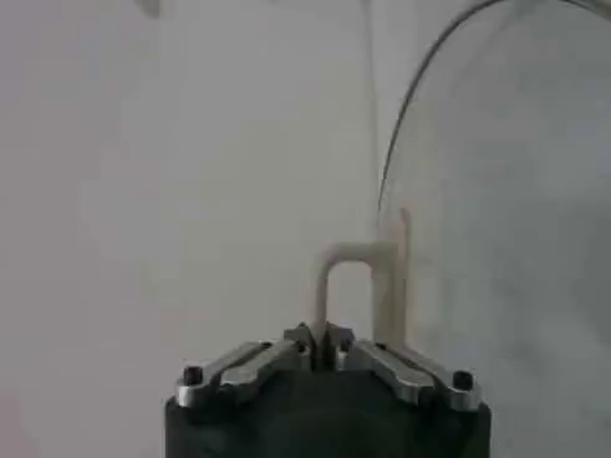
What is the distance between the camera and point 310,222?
0.55m

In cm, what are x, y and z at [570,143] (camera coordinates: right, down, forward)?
(12.6, -4.0, 19.6)

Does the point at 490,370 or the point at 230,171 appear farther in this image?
the point at 230,171

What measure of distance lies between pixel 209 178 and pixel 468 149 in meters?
0.34

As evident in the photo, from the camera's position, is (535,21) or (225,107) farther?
(225,107)

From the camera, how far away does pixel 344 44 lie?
1.703 ft

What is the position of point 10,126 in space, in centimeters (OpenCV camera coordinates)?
(-37.6, -13.1, 50.9)

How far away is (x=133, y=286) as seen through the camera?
54.4cm

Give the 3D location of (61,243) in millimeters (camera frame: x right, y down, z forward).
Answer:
(-323, 19, 532)

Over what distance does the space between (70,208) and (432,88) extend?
0.46m

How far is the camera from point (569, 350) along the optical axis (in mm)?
215

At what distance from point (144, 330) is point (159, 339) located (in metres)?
0.02

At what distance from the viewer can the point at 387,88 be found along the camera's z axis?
1.528 feet

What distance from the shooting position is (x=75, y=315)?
1.790 ft

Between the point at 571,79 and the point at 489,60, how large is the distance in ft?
0.24

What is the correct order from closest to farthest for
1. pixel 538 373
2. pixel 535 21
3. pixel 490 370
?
pixel 535 21, pixel 538 373, pixel 490 370

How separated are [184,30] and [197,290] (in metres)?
0.33

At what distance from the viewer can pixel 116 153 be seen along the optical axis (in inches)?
20.50

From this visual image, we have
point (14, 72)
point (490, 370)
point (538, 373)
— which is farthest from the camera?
point (14, 72)

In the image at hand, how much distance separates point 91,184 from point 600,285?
0.54 metres

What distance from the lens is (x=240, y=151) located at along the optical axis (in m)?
0.53

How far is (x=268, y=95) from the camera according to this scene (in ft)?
1.71

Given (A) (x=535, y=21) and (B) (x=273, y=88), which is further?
(B) (x=273, y=88)
